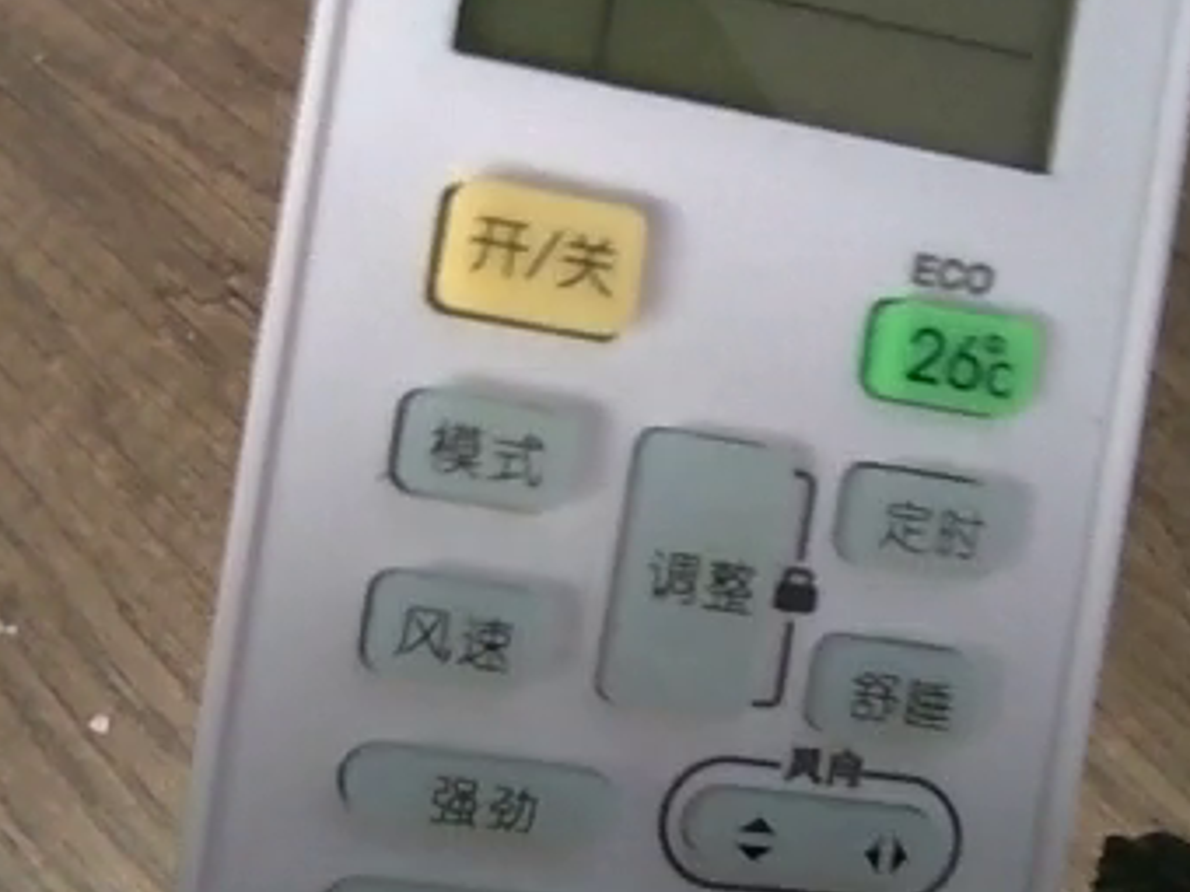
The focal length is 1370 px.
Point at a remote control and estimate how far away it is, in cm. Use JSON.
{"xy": [719, 463], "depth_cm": 7.9}
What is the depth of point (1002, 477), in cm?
8.2
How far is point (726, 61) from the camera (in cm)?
8.0
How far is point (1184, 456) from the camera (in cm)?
22.5
